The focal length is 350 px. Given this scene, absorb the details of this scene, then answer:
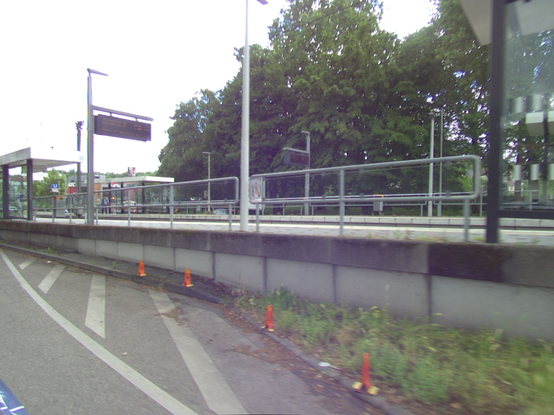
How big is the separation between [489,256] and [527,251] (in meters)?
0.32

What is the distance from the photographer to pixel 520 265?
331 centimetres

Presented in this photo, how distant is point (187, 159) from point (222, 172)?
6.51m

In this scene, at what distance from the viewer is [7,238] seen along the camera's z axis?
14.4m

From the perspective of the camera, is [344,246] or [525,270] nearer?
[525,270]

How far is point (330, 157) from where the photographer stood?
25498 millimetres

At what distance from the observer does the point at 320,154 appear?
88.3ft

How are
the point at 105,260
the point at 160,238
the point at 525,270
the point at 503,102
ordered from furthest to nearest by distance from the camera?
the point at 105,260, the point at 160,238, the point at 503,102, the point at 525,270

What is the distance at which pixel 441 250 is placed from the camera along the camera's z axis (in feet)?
12.1

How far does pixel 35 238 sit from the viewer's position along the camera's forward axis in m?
12.0

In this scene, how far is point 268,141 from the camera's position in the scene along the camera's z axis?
1146 inches

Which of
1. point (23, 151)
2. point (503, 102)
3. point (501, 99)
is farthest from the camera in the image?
point (23, 151)

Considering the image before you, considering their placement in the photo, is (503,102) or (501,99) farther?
(503,102)

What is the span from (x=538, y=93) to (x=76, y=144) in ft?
84.4

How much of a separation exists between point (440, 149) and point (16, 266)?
24.6 meters

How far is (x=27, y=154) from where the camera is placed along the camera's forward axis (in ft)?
40.3

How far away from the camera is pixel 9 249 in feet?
40.1

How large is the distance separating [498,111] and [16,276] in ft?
31.3

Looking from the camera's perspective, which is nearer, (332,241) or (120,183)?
(332,241)

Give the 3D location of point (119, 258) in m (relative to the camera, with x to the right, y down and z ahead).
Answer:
(-3.80, 1.21, 8.19)

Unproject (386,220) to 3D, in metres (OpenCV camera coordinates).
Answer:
(4.10, 0.46, 13.14)

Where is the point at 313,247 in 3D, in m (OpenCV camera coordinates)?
(0.49, 0.52, 4.66)

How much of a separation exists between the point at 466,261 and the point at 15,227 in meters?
15.6
